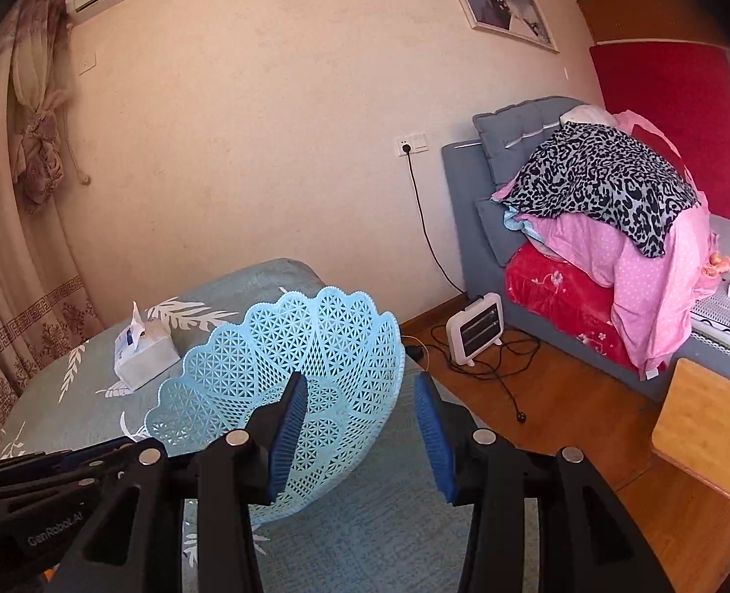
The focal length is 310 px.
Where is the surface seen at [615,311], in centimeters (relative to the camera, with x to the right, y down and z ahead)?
(83.2, 4.1, 75.5)

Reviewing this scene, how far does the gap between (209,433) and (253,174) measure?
1062 mm

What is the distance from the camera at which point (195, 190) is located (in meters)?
0.97

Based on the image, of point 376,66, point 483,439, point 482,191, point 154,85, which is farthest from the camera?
point 482,191

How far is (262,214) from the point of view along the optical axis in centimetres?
111.1

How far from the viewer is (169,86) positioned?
0.79m

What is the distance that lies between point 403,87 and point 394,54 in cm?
19.1

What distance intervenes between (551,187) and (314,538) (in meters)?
1.37

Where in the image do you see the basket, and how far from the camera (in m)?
(321, 375), 0.260 m

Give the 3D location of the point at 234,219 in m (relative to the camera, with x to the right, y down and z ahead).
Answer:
(-0.500, -0.301, 1.070)

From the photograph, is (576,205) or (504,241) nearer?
(576,205)

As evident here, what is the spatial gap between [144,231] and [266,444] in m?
1.21

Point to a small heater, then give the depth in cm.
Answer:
[476,328], 123.7 cm

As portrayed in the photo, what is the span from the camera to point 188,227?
1.00 m

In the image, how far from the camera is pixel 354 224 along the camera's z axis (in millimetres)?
1281

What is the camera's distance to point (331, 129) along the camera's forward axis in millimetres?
1118

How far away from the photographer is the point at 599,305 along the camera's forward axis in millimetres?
851

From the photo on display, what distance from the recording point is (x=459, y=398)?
111.6 centimetres

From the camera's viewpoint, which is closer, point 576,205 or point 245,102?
point 576,205
